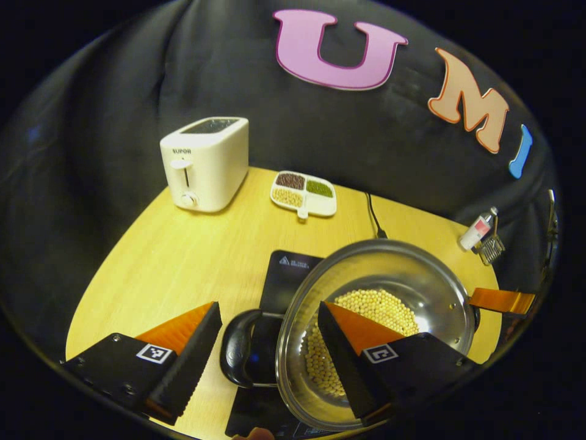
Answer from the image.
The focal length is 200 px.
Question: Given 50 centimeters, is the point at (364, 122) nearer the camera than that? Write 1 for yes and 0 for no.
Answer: 1

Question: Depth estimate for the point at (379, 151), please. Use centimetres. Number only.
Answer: 40.8

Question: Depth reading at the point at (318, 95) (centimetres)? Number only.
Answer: 33.4

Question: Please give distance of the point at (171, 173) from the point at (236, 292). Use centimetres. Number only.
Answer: 24.1

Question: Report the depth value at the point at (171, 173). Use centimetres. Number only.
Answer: 27.1

